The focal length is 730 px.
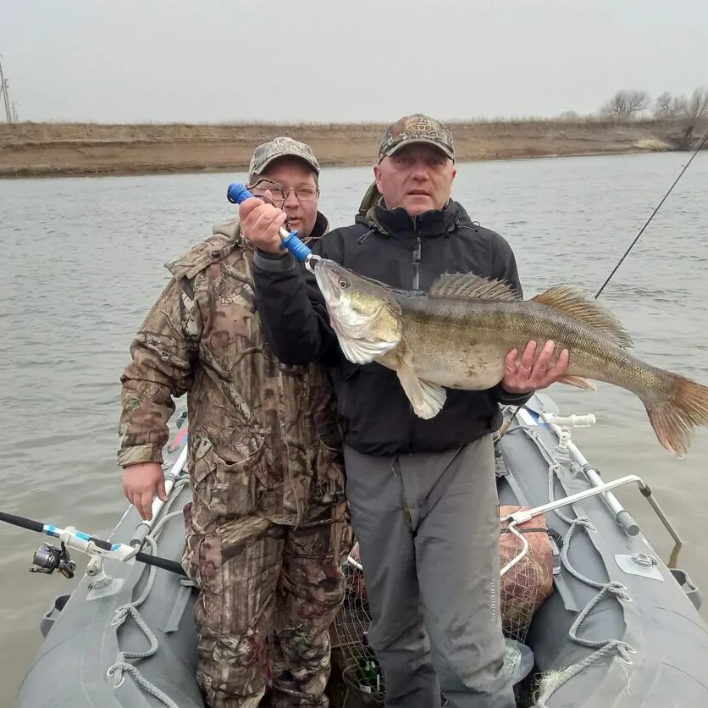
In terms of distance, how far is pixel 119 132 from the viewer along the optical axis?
49.4 meters

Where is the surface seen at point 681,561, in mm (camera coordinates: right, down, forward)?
(2379, 1511, 5233)

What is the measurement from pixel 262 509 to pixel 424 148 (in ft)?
5.13

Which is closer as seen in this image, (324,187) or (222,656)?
(222,656)

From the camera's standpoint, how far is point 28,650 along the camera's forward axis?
449cm

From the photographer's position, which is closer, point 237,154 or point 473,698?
point 473,698

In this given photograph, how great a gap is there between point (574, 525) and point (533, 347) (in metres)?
1.53

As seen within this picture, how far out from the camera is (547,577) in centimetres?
361

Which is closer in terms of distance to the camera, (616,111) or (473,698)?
(473,698)

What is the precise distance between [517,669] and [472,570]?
0.98m

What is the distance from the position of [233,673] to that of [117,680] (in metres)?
0.50

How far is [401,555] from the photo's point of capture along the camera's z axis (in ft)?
9.02

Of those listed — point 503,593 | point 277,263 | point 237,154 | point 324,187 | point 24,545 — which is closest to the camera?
point 277,263

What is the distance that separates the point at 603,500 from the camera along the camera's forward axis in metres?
4.12

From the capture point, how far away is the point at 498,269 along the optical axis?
2889mm

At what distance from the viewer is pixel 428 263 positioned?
9.35ft

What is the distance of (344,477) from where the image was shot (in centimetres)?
307

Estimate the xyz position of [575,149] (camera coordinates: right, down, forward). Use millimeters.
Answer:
(17105, -15775, 56552)

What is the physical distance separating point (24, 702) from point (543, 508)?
8.45ft

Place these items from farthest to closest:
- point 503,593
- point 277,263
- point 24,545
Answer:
1. point 24,545
2. point 503,593
3. point 277,263

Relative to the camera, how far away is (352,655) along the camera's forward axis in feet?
12.2

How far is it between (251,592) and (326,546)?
1.22 ft

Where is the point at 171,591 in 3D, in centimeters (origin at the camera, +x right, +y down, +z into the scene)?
(-85, 111, 340)
